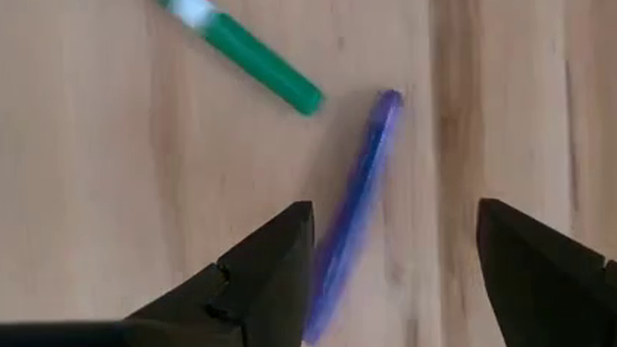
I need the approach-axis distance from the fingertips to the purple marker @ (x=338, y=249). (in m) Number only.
0.044
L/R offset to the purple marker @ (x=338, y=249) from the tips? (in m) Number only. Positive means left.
0.017
